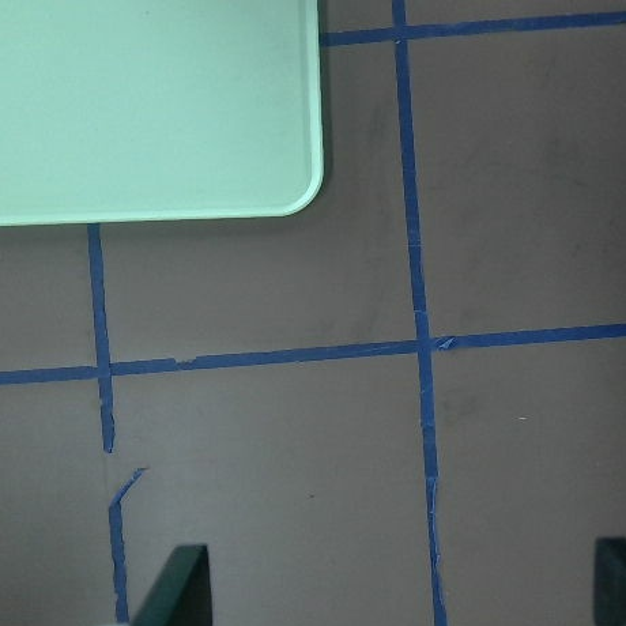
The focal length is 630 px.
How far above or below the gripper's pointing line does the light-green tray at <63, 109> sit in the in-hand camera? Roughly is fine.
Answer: up by 7in
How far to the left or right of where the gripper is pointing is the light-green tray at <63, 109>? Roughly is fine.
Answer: left by 9in
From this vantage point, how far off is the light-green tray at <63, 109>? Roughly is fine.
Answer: 19in
